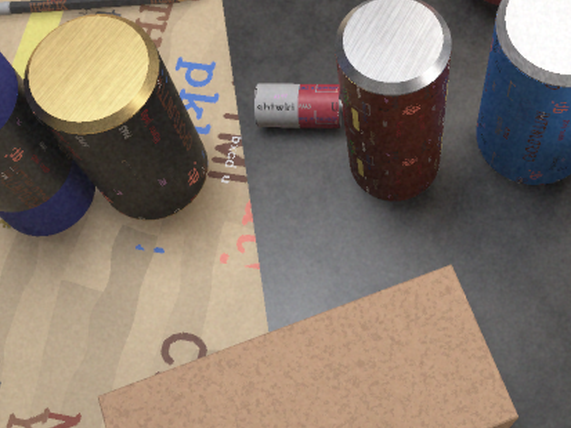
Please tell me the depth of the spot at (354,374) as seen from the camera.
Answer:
about 16.0 inches
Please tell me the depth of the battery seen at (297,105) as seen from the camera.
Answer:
about 19.8 inches
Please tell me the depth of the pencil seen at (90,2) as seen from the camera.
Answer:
about 22.5 inches
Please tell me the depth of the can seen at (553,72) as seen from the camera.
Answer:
about 15.1 inches
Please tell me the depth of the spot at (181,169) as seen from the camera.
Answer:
about 18.9 inches
